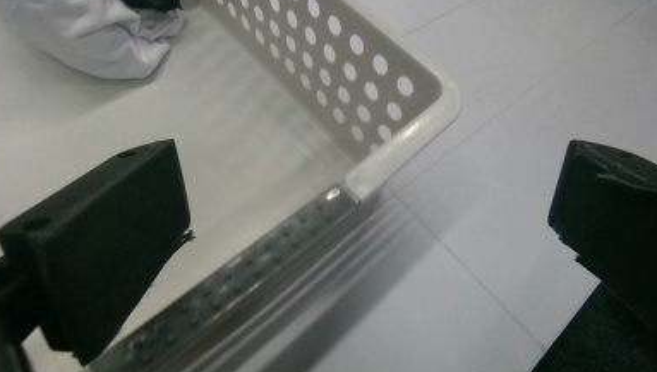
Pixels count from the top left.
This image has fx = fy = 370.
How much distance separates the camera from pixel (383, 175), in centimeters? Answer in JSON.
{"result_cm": 11.7}
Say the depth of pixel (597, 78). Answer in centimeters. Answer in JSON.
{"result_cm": 27.7}
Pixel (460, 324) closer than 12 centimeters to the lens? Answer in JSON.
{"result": false}
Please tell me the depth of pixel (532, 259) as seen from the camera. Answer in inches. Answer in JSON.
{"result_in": 7.9}
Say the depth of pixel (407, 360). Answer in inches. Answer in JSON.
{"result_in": 6.7}
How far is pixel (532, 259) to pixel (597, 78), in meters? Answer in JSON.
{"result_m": 0.174}
